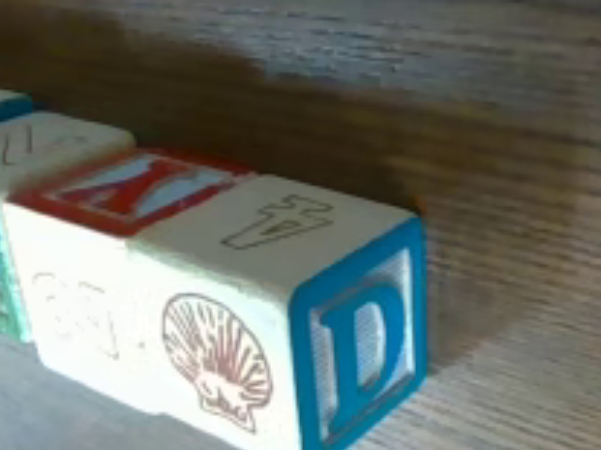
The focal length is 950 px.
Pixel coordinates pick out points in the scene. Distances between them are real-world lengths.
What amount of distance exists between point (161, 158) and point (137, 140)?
0.01 m

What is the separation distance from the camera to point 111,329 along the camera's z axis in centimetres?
14.5

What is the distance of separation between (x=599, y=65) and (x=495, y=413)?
2.26 inches

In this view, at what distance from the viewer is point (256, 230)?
13.3 cm

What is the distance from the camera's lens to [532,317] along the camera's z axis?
13.0cm

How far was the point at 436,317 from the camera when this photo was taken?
0.465ft

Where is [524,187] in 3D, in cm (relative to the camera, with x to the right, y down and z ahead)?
(3.0, -0.5, 12.3)

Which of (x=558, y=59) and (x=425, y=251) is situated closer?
(x=558, y=59)

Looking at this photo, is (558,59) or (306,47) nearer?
(558,59)

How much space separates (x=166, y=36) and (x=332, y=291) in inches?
2.36

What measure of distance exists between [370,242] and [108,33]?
70 mm

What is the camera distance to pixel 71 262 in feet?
0.48

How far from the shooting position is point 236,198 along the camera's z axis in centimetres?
14.5

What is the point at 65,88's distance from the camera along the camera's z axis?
0.19 m

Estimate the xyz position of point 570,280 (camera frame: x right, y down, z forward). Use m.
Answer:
(0.036, 0.007, 0.123)

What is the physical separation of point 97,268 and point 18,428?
13.4 cm

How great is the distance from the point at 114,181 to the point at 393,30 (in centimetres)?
5.4

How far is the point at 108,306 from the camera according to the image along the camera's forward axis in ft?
0.47

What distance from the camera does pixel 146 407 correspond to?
14.7cm

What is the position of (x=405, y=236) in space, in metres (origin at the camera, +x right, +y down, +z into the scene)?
(0.015, 0.002, 0.134)
